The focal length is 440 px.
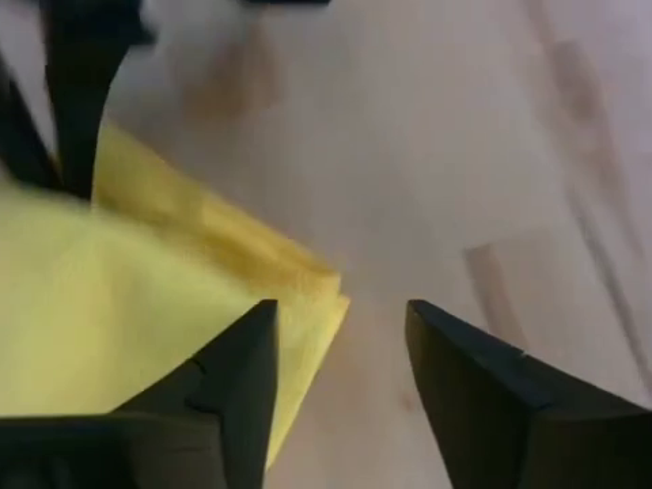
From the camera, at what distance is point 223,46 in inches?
7.24

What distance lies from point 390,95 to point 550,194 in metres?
0.071

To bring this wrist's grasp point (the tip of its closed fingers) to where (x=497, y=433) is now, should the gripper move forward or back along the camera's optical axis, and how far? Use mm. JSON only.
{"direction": "back", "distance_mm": 42}

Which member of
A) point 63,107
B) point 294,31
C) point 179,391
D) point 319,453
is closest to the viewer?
point 179,391

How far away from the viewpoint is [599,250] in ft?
0.527

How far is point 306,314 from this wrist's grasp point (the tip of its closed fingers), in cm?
4.2

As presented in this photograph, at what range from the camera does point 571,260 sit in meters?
0.161

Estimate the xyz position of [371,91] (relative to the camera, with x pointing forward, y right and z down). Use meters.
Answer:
(0.175, 0.018, -0.060)

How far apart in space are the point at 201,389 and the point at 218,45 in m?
0.162

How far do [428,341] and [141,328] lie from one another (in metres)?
0.086

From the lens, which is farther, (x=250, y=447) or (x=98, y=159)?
(x=98, y=159)

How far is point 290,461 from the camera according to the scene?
0.530 feet

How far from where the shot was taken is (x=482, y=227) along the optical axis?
16.5 cm

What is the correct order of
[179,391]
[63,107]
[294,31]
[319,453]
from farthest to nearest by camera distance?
1. [294,31]
2. [319,453]
3. [63,107]
4. [179,391]

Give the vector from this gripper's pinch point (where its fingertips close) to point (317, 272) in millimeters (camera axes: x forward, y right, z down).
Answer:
(54, -10, -8)

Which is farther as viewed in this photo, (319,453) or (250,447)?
(319,453)

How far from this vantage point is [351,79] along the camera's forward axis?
177 mm

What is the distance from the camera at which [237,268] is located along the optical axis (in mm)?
161

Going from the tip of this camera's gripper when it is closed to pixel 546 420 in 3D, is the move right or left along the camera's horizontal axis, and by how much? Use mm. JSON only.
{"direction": "right", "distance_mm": 21}

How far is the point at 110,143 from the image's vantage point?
180 mm

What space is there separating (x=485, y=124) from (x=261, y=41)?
9.6 centimetres

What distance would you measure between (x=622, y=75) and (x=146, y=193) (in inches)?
7.33

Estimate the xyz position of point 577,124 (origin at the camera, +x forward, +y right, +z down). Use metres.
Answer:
(0.166, 0.094, -0.045)

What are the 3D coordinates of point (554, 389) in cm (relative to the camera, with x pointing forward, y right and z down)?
(6.5, 3.3, 2.1)

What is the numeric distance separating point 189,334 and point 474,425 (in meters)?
0.086

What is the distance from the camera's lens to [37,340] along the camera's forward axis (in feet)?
0.436

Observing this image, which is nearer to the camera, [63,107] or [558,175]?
[63,107]
